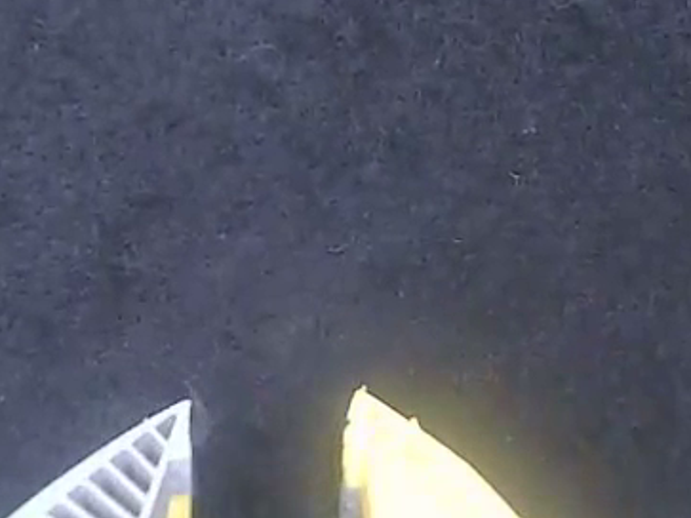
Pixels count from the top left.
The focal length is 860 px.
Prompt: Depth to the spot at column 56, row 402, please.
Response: I'd say 14.4 cm.

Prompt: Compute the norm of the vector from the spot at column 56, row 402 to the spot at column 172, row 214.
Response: Roughly 3.9 cm in a straight line.

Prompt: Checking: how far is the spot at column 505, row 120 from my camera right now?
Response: Somewhere near 17.8 cm.

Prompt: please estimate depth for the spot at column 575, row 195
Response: About 18.0 cm from the camera.

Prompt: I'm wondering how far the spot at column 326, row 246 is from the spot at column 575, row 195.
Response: Best guess: 5.4 cm.

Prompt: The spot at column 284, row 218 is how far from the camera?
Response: The depth is 16.1 cm.

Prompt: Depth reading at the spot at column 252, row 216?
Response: 15.9 cm or so.

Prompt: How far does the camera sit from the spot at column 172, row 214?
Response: Approximately 15.5 cm.

